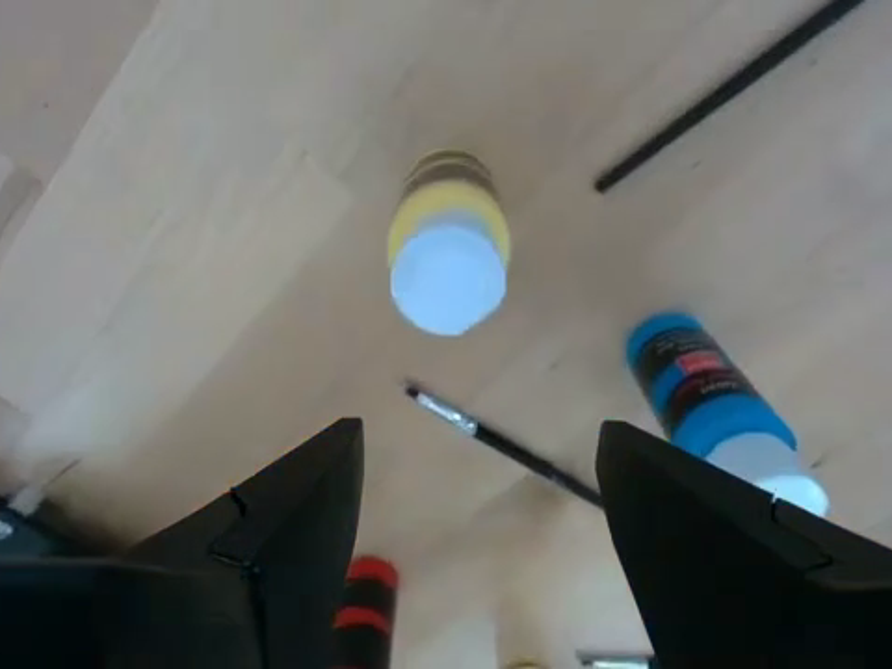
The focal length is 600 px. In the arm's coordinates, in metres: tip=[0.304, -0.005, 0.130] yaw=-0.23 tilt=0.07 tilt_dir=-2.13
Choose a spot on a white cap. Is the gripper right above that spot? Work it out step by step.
White cap: pixel (446, 249)
Where the gripper would land: (458, 246)
Error right in the image ≈ -0.006 m
Error up in the image ≈ 0.025 m
Image right, in the arm's axes = (cos(yaw), sin(yaw)) = (cos(-0.23), sin(-0.23)) = (0.974, -0.228)
Image up, in the arm's axes = (-sin(yaw), cos(yaw)) = (0.228, 0.974)
Move = error right · image right + error up · image up = -0.006 · (0.974, -0.228) + 0.025 · (0.228, 0.974) = (0.000, 0.026) m
Goal = tip + move = (0.304, -0.005) + (0.000, 0.026) = (0.304, 0.021) m
Length of the move = √(0.000² + 0.026²) = 0.026 m
Lined up (within 0.02 m)? 0.026 ≥ 0.02, so no
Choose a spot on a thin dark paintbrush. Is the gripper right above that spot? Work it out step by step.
Thin dark paintbrush: pixel (502, 441)
Where the gripper would land: (458, 246)
Error right in the image ≈ 0.021 m
Error up in the image ≈ -0.092 m
Image right, in the arm's axes = (cos(yaw), sin(yaw)) = (cos(-0.23), sin(-0.23)) = (0.974, -0.228)
Image up, in the arm's axes = (-sin(yaw), cos(yaw)) = (0.228, 0.974)
Move = error right · image right + error up · image up = 0.021 · (0.974, -0.228) + (-0.092) · (0.228, 0.974) = (-0.001, -0.094) m
Goal = tip + move = (0.304, -0.005) + (-0.001, -0.094) = (0.303, -0.099) m
Length of the move = √((-0.001)² + (-0.094)²) = 0.094 m
Lined up (within 0.02 m)? 0.094 ≥ 0.02, so no
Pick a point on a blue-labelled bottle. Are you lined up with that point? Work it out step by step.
Blue-labelled bottle: pixel (712, 402)
Where the gripper would land: (458, 246)
Error right in the image ≈ 0.080 m
Error up in the image ≈ -0.034 m
Image right, in the arm's axes = (cos(yaw), sin(yaw)) = (cos(-0.23), sin(-0.23)) = (0.974, -0.228)
Image up, in the arm's axes = (-sin(yaw), cos(yaw)) = (0.228, 0.974)
Move = error right · image right + error up · image up = 0.080 · (0.974, -0.228) + (-0.034) · (0.228, 0.974) = (0.070, -0.051) m
Goal = tip + move = (0.304, -0.005) + (0.070, -0.051) = (0.374, -0.056) m
Length of the move = √(0.070² + (-0.051)²) = 0.087 m
Lined up (within 0.02 m)? 0.087 ≥ 0.02, so no
